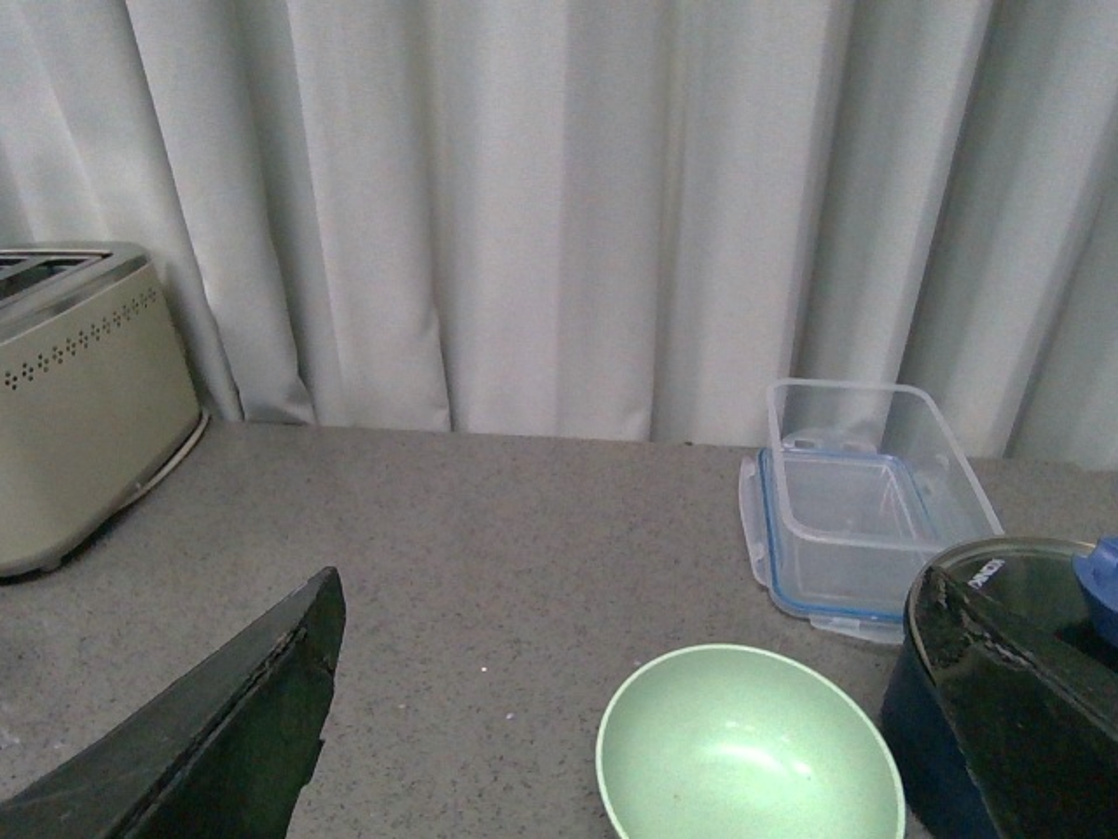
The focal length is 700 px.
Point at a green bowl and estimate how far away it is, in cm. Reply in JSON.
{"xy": [752, 755], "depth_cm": 35.9}
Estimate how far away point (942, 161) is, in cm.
50.0
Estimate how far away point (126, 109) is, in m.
0.530
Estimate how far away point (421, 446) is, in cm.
63.5
